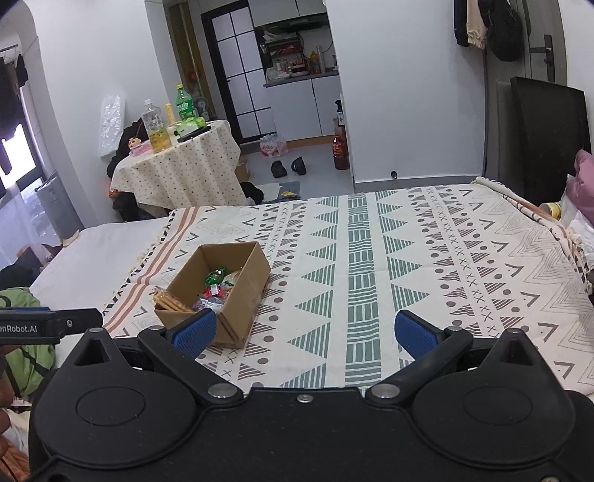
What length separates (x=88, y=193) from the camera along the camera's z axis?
138.7cm

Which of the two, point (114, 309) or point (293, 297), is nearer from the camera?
point (293, 297)

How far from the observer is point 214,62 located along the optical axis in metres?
2.819

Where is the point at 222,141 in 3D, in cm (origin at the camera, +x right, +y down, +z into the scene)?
(-36.1, -44.6, 111.3)

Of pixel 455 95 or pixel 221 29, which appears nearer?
pixel 455 95

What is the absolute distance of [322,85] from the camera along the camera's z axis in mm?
2482

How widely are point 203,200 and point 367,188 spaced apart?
1112 millimetres

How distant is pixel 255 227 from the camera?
0.819 metres

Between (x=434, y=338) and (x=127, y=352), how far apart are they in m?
0.110

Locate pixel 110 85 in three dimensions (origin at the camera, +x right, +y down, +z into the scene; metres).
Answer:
(-1.410, -1.151, 1.389)

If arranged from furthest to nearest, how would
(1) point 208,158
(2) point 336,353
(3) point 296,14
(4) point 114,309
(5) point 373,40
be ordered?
(3) point 296,14
(5) point 373,40
(1) point 208,158
(4) point 114,309
(2) point 336,353

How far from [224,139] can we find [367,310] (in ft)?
3.242

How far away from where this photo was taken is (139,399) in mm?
46

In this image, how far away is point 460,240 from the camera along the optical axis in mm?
569

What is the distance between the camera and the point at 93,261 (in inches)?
33.84

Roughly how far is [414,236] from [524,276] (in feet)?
0.918

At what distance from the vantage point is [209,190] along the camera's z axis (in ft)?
3.619

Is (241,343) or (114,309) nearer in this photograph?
(241,343)

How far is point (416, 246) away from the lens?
59.2cm

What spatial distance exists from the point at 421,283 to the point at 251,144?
3.306 metres

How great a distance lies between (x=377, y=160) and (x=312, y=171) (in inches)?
28.19

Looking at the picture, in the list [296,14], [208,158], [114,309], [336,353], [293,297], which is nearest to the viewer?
[336,353]

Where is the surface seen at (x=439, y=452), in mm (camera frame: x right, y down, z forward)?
(24, 38, 35)
